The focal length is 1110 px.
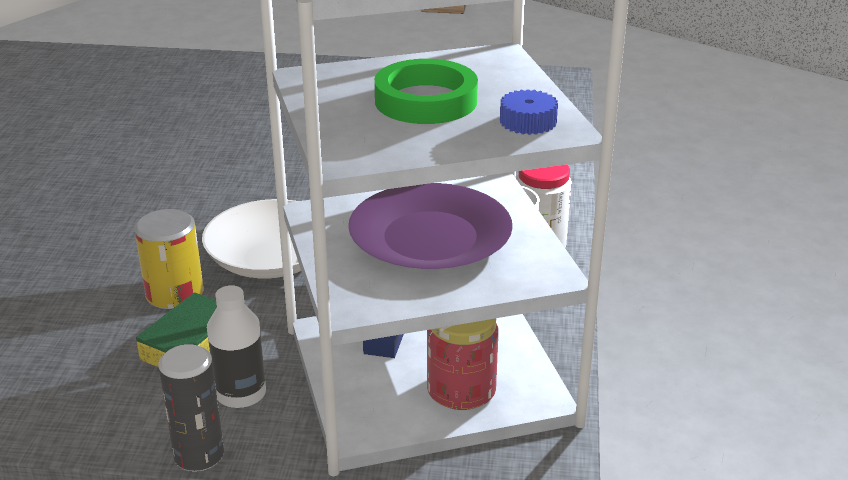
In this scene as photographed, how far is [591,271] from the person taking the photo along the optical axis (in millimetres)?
1112

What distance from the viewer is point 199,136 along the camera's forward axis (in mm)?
1817

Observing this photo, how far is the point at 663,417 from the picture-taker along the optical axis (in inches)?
91.39

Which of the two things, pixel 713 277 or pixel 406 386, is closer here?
pixel 406 386

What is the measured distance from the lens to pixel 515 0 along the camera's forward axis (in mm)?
1214

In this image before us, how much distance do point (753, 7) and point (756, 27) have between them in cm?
7.2

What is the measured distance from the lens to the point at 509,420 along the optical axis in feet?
3.958

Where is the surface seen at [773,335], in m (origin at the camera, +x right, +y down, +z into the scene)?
(0.809, 0.221, 2.559)

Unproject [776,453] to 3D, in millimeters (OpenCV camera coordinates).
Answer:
(711, 431, 2230)

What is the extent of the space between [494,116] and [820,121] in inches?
106.09

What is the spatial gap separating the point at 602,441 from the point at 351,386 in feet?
3.698

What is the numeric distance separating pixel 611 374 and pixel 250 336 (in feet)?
4.544

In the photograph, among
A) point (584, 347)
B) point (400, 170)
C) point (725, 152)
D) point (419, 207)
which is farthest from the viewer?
point (725, 152)

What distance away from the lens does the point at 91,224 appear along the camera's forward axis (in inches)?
62.39

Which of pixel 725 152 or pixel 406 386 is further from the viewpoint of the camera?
pixel 725 152

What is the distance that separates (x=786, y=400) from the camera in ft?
7.764

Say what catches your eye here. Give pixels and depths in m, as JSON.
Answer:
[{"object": "gear", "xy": [528, 112], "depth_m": 1.043}, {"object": "plate", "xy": [430, 226], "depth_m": 1.221}]

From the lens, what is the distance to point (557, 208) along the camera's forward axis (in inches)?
57.65
